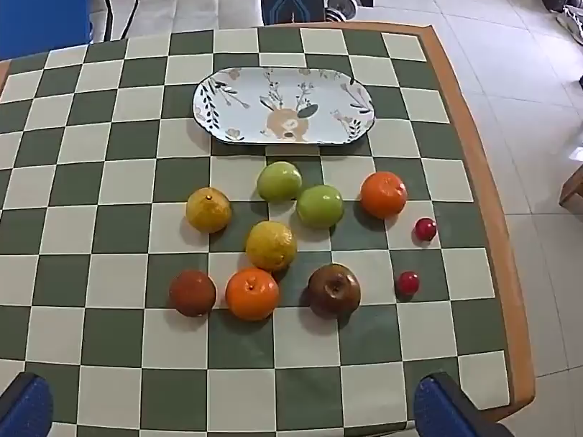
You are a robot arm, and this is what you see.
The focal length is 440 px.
Holding which one near the lens would still let the robot see more of the scene, the oval flower-patterned plate at (286,106) or the brown apple?

the brown apple

Which way should a wrist camera swing, left or right, to re-center its view from the brown apple to the dark reddish fruit at (193,292)?

left

If only a small saucer is free to put one down on, which would fit on it more easily, the dark reddish fruit at (193,292) or the oval flower-patterned plate at (286,106)?

the dark reddish fruit

